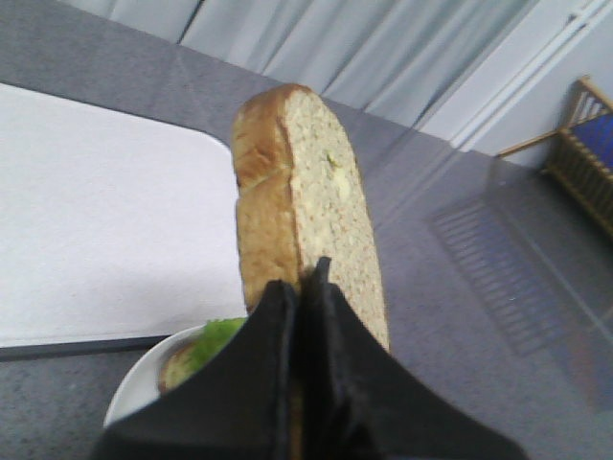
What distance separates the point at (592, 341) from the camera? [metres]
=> ~0.768 metres
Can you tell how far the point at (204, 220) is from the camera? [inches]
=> ~16.5 inches
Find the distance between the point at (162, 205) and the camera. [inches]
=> ~15.8 inches
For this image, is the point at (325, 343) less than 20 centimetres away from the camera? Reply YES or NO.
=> YES
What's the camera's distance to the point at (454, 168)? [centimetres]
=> ~96.9 centimetres
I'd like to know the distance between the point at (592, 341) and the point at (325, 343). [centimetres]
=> ~83.7 centimetres
